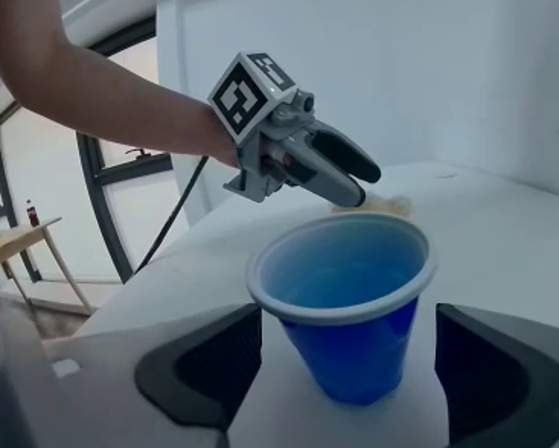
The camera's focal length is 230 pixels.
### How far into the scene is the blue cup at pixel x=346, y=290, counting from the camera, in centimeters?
I'd say 9.9 centimeters.

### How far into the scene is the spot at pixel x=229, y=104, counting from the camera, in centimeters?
I'd say 22.1 centimeters.

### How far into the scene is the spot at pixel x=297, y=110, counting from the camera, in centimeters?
I'd say 24.1 centimeters.

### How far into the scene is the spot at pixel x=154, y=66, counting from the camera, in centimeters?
I'd say 118.4 centimeters.

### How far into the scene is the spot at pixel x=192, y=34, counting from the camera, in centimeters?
I'd say 86.1 centimeters.

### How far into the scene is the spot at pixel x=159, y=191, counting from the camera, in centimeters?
I'd say 144.2 centimeters.

